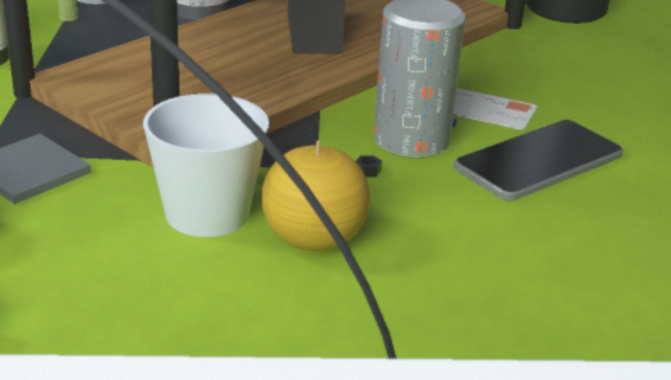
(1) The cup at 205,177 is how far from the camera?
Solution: 741 millimetres
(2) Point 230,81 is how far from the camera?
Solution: 968 millimetres
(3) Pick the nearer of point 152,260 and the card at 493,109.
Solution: Point 152,260
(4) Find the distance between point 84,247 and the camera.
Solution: 759 millimetres
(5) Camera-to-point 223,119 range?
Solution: 806 millimetres
